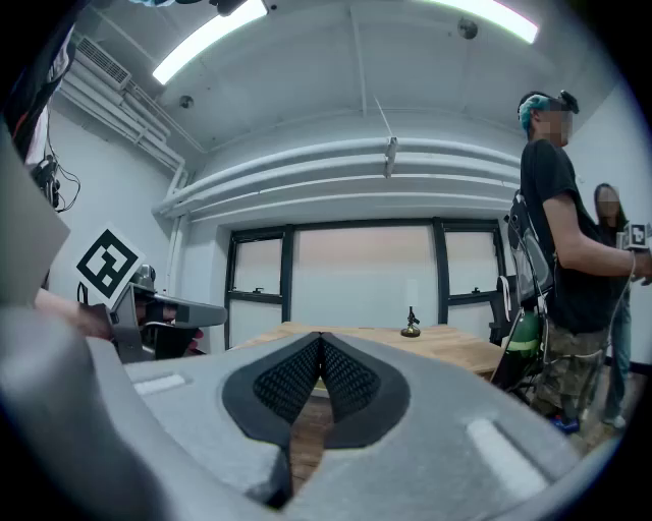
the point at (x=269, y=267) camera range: 180 centimetres
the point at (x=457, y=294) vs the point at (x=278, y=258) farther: the point at (x=278, y=258)
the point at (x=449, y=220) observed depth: 133 centimetres
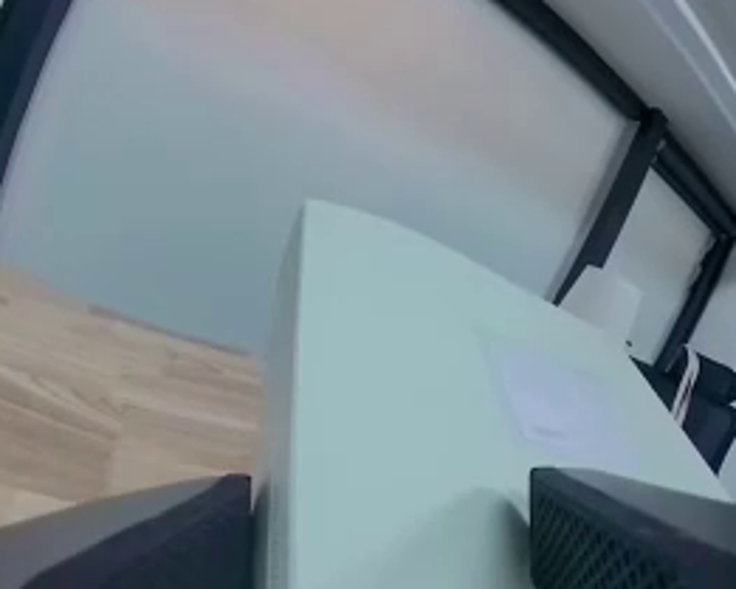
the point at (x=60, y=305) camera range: 52 centimetres
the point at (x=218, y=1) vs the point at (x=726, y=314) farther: the point at (x=726, y=314)
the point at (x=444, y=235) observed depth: 114 centimetres
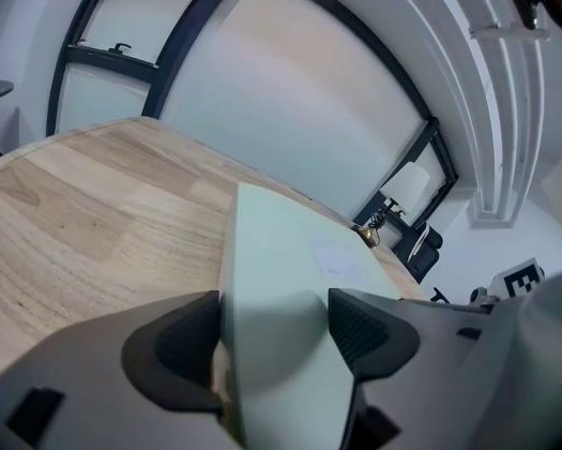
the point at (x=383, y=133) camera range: 91 centimetres
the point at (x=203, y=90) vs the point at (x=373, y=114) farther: the point at (x=373, y=114)
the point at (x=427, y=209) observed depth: 139 centimetres
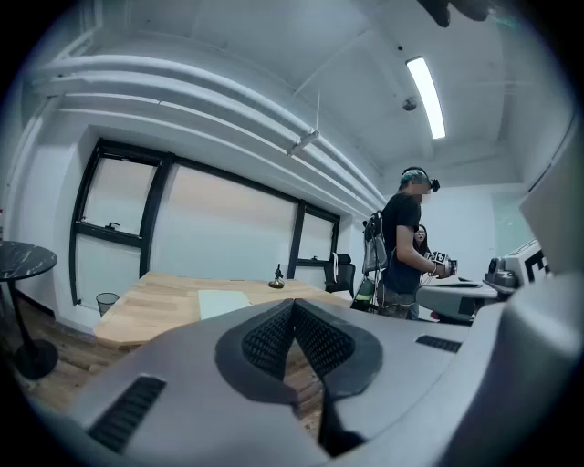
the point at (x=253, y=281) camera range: 113 centimetres
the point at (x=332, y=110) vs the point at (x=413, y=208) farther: the point at (x=332, y=110)
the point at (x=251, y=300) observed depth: 75 centimetres
